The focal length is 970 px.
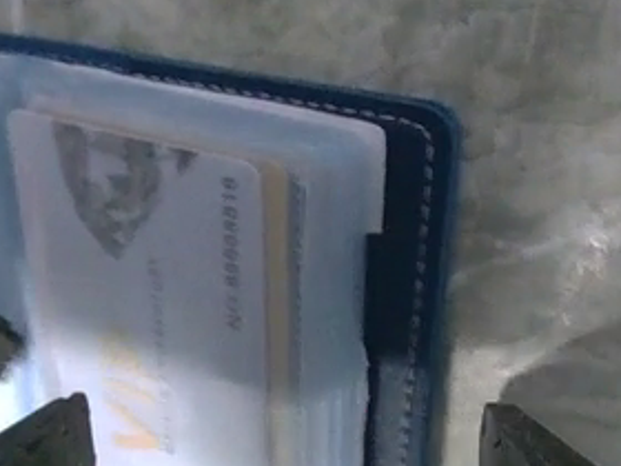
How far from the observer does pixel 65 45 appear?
17.2 centimetres

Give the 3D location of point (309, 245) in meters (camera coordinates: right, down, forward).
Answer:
(0.000, 0.002, 0.141)

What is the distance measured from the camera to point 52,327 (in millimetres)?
180

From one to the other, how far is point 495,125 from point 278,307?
4.2 cm

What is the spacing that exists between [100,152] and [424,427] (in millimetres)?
69

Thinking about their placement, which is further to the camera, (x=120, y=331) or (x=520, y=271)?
(x=120, y=331)

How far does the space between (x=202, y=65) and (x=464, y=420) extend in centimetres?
7.1

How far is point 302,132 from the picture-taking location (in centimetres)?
14.3

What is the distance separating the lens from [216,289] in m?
0.15

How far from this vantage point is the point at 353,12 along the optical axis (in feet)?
0.46

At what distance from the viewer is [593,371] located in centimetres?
13.9

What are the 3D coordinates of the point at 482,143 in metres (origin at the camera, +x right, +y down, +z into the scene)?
(0.024, -0.012, 0.136)

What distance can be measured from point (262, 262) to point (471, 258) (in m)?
0.03

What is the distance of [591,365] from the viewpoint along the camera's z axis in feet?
0.45

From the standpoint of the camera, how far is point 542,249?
0.447ft

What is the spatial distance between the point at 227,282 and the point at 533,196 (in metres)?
0.05

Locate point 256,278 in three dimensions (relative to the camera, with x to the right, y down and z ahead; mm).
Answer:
(-8, 7, 147)

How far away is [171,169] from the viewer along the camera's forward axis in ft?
0.49

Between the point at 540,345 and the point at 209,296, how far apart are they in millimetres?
52
